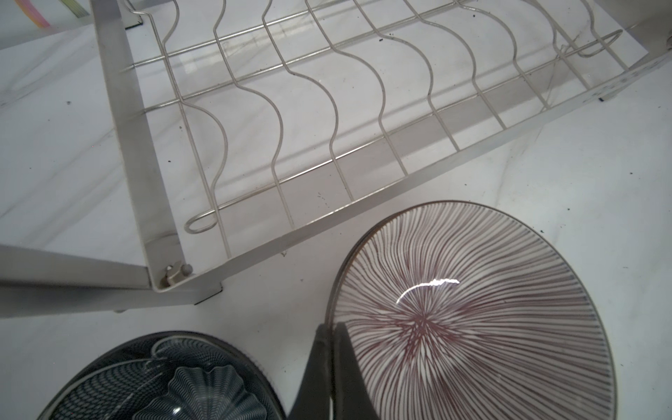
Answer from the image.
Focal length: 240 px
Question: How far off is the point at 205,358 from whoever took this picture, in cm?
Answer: 12.7 cm

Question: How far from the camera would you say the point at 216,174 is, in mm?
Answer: 182 mm

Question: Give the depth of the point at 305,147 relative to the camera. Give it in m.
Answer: 0.188 m

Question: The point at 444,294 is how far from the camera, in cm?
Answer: 13.6 cm

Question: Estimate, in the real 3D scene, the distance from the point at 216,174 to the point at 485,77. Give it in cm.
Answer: 24.6 cm

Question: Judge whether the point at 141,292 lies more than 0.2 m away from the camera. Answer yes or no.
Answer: no

